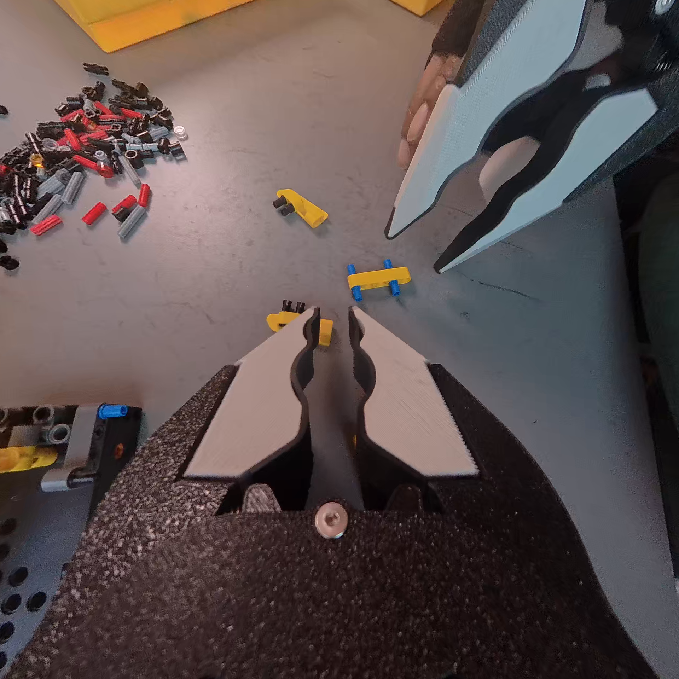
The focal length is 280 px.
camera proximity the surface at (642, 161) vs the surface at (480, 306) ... The surface at (480, 306)
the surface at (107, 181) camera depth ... 188mm
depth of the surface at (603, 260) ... 203mm
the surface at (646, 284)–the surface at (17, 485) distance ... 334mm
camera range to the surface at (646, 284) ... 176mm
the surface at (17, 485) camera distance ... 111mm
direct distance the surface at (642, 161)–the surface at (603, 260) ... 116mm
